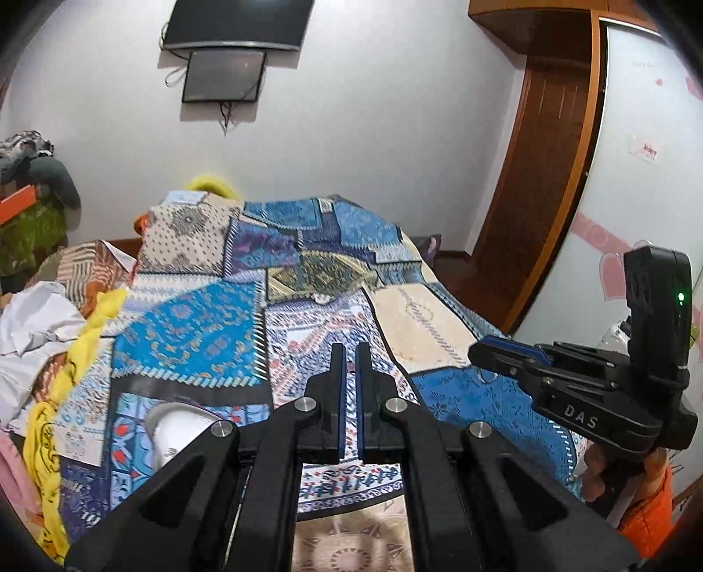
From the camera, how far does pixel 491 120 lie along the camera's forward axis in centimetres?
164.6

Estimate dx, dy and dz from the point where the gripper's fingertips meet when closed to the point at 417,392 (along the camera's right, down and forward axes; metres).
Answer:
(0.074, 0.087, 0.150)

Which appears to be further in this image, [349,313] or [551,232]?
[551,232]

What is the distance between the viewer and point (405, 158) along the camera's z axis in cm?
162.0

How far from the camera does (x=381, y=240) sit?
82.4 cm

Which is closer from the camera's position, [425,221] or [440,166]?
[440,166]

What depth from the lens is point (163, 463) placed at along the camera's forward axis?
0.522 ft

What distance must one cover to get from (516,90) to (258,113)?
2019 mm

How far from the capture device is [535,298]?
3.800ft

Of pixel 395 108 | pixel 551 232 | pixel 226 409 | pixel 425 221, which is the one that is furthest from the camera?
pixel 425 221

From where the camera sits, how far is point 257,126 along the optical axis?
3.899 ft

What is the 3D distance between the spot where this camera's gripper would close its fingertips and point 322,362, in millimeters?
188

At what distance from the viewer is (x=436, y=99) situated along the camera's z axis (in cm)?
142.3

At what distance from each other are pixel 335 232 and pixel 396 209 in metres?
1.147

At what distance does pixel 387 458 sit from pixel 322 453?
0.019 metres

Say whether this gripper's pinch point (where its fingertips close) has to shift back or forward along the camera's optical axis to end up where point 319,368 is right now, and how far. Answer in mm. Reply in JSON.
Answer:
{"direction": "forward", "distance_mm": 170}

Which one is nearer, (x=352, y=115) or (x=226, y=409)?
(x=226, y=409)

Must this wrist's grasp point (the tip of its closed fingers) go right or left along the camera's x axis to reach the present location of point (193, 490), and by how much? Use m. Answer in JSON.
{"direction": "left", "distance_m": 0.036}

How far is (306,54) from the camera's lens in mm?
1031

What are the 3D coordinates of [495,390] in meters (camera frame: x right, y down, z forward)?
(0.188, 0.140, 0.300)

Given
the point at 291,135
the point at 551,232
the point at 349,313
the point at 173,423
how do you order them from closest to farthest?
1. the point at 173,423
2. the point at 349,313
3. the point at 551,232
4. the point at 291,135

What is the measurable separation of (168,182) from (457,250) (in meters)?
2.313

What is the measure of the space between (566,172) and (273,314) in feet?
6.296

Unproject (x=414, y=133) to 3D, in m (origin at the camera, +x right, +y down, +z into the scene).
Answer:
(0.407, -0.976, 1.528)

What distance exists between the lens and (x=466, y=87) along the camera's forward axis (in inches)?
55.99

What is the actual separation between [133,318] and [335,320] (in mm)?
403

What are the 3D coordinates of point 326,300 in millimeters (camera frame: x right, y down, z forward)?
(-43, 29, 456)
